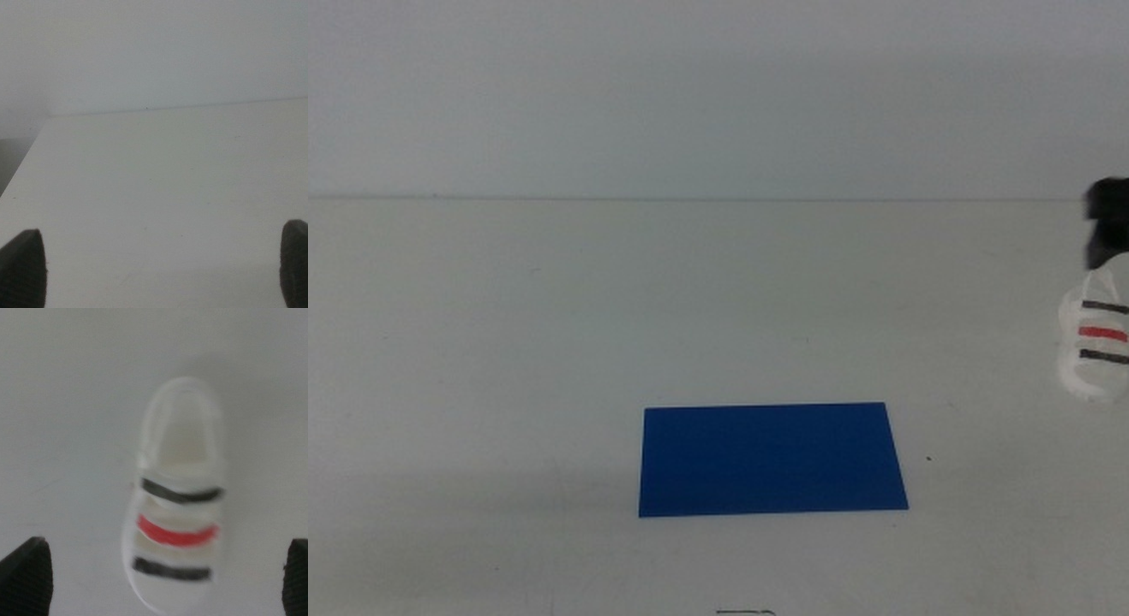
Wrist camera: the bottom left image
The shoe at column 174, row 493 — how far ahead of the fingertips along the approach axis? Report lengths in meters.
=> 0.088 m.
